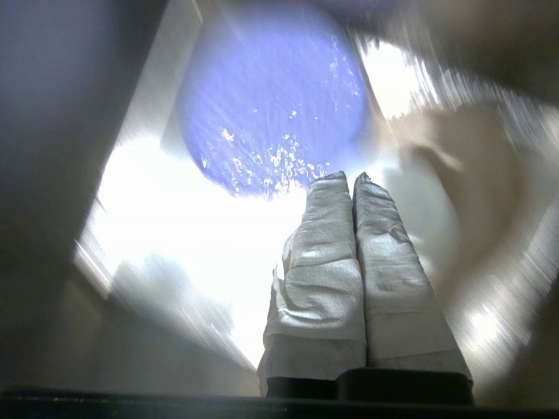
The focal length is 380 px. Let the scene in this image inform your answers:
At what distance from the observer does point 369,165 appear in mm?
369

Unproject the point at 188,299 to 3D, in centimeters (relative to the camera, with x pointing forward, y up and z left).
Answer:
(40.2, -9.4, 9.4)

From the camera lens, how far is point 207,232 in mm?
403

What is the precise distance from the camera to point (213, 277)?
40.3 centimetres

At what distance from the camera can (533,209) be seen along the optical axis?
0.341m

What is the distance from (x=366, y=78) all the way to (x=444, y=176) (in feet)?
0.396

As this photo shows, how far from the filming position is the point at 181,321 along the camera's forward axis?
403 millimetres

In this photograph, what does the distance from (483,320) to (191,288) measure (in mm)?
298

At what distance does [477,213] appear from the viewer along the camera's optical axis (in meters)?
0.338

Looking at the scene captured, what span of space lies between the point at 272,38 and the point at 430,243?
0.806 feet

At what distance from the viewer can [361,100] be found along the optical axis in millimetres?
360

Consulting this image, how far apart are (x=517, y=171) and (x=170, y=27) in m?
0.378

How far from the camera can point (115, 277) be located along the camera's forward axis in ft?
1.328

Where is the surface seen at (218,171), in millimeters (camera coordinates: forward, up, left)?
(393, 39, 62)

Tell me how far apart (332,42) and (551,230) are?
27.3cm

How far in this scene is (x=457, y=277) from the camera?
354mm

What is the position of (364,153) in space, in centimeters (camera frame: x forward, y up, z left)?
(36.8, 5.5, -8.5)
